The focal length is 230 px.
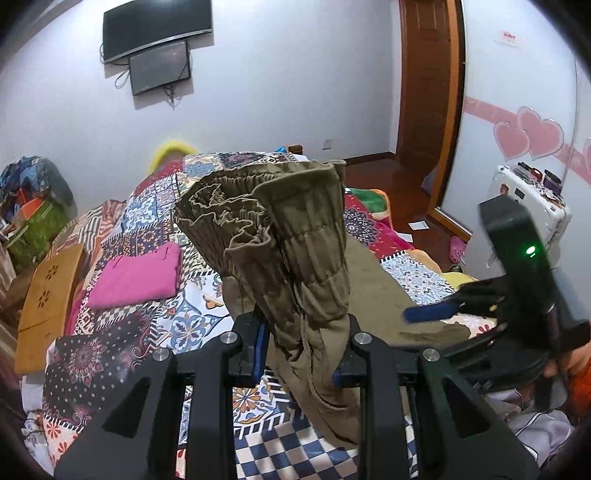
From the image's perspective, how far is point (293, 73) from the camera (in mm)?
1372

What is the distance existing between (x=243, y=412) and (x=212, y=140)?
1.61 meters

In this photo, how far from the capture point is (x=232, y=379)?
0.07 m

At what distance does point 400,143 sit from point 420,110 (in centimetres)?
45.5

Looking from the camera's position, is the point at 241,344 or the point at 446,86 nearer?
the point at 241,344

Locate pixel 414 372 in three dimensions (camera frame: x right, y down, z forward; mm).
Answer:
(41, 47, 61)

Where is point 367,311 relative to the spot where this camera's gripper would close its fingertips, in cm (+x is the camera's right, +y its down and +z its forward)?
(9.2, 6.1, 14.4)

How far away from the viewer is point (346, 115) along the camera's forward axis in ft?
5.86

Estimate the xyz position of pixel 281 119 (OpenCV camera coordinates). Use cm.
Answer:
(-11.4, -90.9, 156.4)

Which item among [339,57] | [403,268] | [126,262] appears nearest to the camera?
[403,268]

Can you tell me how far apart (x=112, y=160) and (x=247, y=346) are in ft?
5.59

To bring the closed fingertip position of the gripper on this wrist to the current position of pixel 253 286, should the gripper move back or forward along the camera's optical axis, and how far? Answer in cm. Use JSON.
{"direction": "back", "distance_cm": 4.4}

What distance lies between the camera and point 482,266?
77.1cm

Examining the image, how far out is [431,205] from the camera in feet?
4.36

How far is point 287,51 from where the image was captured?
4.072 feet

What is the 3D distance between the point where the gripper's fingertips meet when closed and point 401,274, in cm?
29.1

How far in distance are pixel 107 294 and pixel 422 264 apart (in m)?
0.64

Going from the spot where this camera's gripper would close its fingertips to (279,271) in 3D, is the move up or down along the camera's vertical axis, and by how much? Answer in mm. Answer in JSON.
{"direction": "up", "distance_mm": 22}

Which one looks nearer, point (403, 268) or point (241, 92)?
point (403, 268)

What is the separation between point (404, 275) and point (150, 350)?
1.417 ft

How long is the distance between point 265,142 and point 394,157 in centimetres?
146.1

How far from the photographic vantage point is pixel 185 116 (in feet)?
4.01

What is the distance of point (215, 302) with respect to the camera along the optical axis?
0.34m

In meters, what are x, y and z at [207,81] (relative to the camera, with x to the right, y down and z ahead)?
(-0.586, -1.034, 1.152)

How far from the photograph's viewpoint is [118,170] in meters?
1.16

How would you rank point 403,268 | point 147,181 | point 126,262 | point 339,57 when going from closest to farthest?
1. point 403,268
2. point 126,262
3. point 147,181
4. point 339,57
